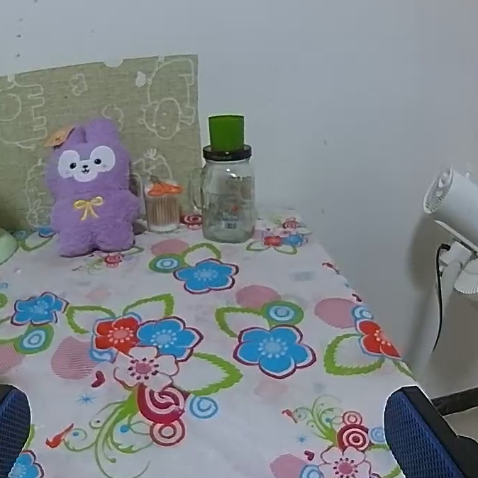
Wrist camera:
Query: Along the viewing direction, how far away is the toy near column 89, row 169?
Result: approximately 63.9 cm
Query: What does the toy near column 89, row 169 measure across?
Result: approximately 12.4 cm
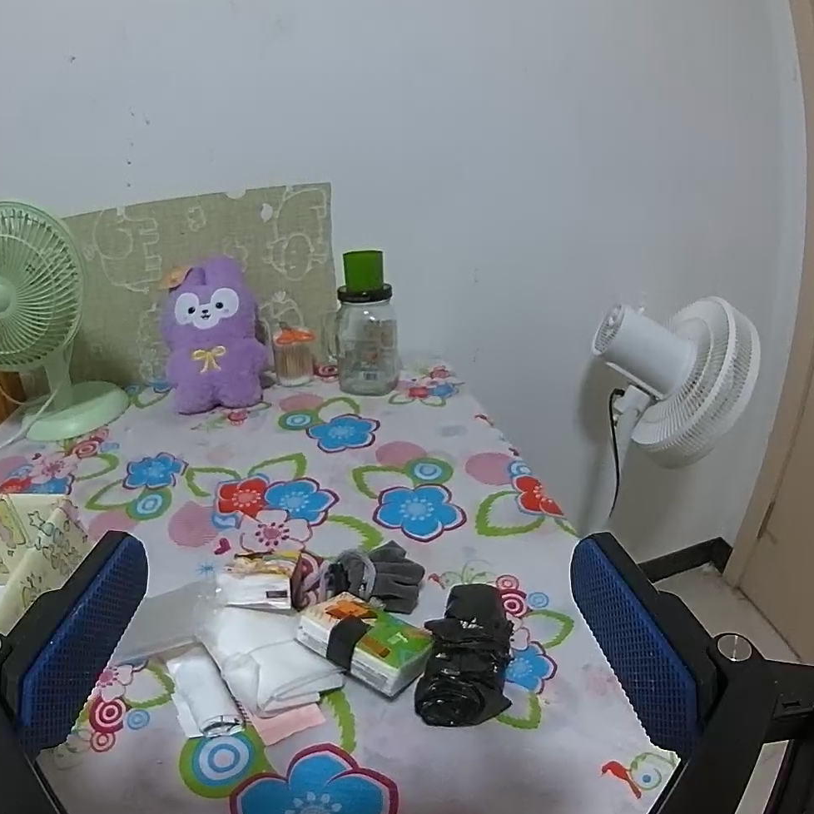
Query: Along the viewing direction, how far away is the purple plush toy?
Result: approximately 65.5 cm
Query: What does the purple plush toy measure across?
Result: approximately 12.3 cm
